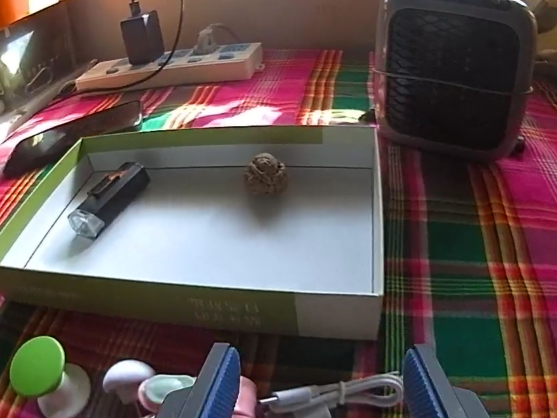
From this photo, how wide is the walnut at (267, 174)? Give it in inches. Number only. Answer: 1.1
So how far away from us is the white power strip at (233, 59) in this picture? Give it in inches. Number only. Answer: 17.0
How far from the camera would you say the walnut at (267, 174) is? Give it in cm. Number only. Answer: 25.7
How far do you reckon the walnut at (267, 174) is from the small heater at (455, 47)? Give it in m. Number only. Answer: 0.156
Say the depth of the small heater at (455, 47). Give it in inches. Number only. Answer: 9.7
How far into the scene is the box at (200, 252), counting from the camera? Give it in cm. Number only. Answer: 24.1
